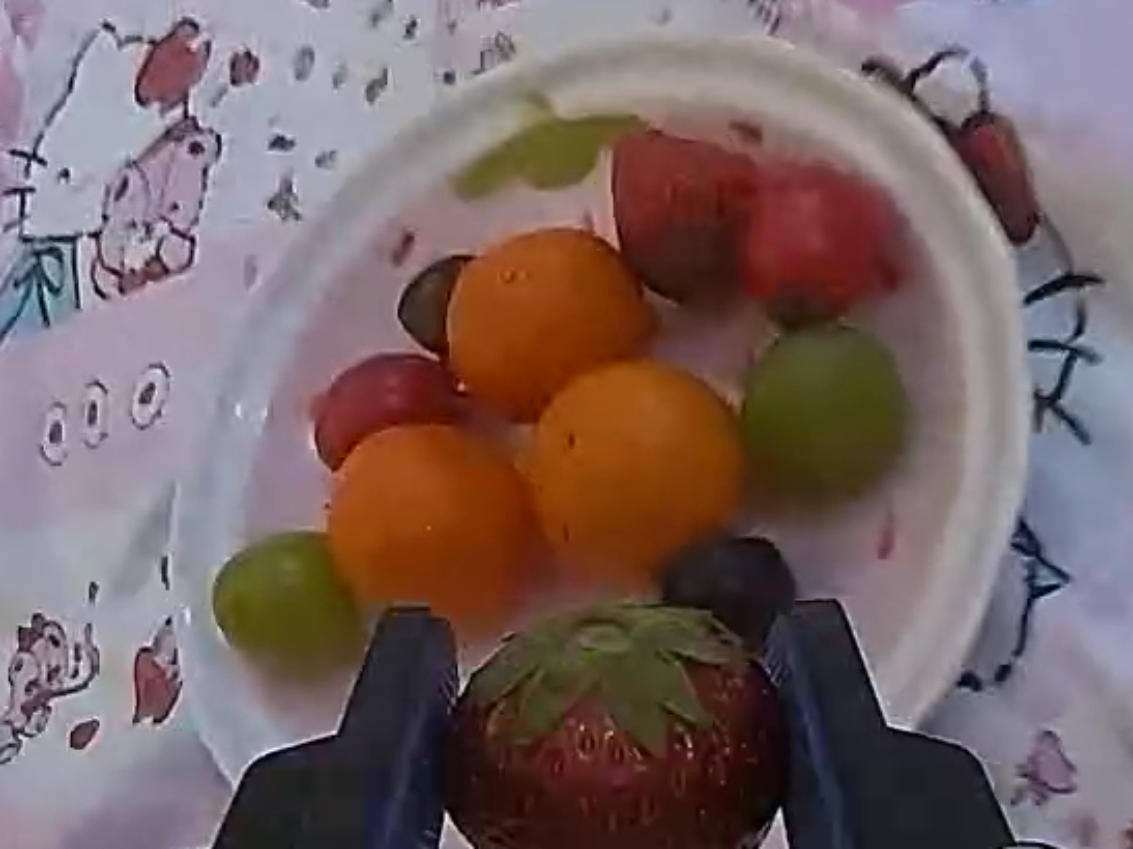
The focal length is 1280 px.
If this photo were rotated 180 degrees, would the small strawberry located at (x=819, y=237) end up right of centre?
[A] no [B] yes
[A]
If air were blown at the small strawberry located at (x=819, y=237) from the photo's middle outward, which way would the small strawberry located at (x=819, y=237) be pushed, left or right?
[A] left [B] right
[B]
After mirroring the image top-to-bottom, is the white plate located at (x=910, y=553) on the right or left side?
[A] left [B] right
[B]
